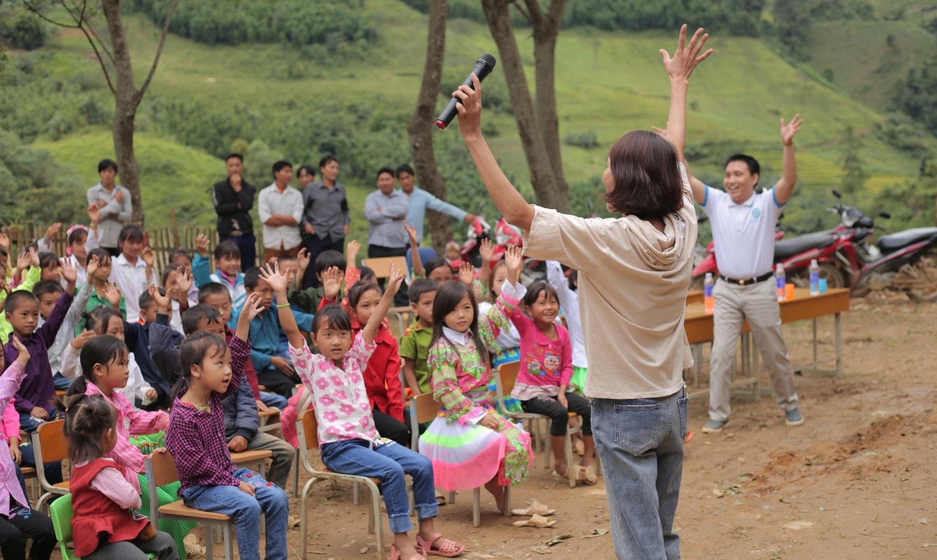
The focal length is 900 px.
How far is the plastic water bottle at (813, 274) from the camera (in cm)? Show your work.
Edges: (814, 258), (813, 295)
Physical span ~ 33.3 cm
Apparent span = sqrt((814 - 813)**2 + (295 - 258)**2) = 37 px
Distance from the camera = focal length * physical span / apparent span = 900 * 33.3 / 37 = 810.0 cm
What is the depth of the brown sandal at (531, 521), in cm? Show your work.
Edges: (513, 521), (555, 522)
Physical span ~ 24.0 cm
Apparent span = sqrt((555 - 513)**2 + (522 - 521)**2) = 42 px
Distance from the camera = focal length * physical span / apparent span = 900 * 24.0 / 42 = 514.3 cm
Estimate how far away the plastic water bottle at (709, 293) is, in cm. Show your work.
Edges: (709, 272), (709, 313)
Physical span ~ 35.6 cm
Apparent span = 313 - 272 = 41 px
Distance from the camera = focal length * physical span / apparent span = 900 * 35.6 / 41 = 781.5 cm
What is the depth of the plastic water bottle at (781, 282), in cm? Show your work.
Edges: (779, 263), (782, 301)
Physical span ~ 33.4 cm
Apparent span = sqrt((782 - 779)**2 + (301 - 263)**2) = 38 px
Distance from the camera = focal length * physical span / apparent span = 900 * 33.4 / 38 = 791.1 cm
